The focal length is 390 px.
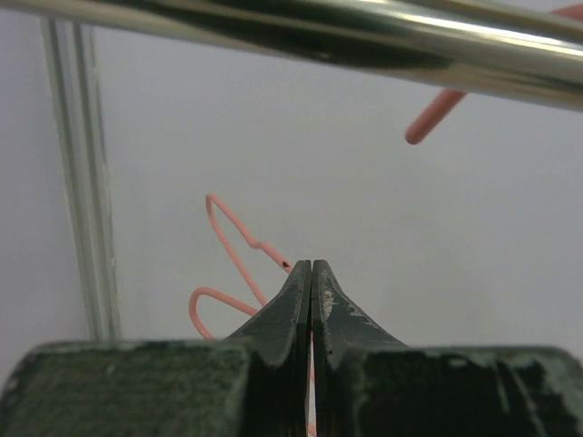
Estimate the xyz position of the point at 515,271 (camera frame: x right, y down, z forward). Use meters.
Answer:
(0.206, 0.049, 0.348)

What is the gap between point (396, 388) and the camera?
1.23 inches

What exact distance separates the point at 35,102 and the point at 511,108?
1.479 feet

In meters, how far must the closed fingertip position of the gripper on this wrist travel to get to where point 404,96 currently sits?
0.237

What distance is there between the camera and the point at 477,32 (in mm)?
76

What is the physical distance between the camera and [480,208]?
33.9 centimetres

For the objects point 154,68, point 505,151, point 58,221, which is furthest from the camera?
point 58,221

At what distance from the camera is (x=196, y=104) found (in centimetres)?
40.7

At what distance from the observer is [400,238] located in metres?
0.380

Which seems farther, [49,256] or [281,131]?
[49,256]

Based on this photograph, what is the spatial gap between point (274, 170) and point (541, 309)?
0.290m

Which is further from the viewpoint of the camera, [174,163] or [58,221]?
[58,221]

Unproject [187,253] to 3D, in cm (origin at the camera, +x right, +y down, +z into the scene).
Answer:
(-13.0, 4.4, 50.2)

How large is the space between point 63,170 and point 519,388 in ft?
1.736

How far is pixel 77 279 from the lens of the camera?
0.548 meters

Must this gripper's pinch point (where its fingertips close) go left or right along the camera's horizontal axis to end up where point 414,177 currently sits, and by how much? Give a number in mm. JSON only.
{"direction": "right", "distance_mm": 104}

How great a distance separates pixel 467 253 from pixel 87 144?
0.425 metres

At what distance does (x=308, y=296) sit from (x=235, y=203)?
1.128ft

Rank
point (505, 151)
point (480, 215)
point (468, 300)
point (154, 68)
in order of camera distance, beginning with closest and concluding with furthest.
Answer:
point (505, 151) < point (480, 215) < point (468, 300) < point (154, 68)

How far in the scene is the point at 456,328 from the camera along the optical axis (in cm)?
39.5

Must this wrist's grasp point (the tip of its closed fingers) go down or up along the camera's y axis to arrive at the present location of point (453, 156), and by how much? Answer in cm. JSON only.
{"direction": "up", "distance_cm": 7.3}

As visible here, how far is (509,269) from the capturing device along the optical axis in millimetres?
349

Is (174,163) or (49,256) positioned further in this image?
(49,256)

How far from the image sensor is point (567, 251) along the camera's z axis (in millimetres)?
324

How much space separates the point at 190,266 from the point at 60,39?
0.914ft

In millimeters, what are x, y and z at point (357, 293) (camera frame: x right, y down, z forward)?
(72, 82, 424)

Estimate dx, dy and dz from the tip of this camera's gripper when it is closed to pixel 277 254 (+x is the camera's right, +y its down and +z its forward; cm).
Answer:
(-2.3, 2.1, 29.6)
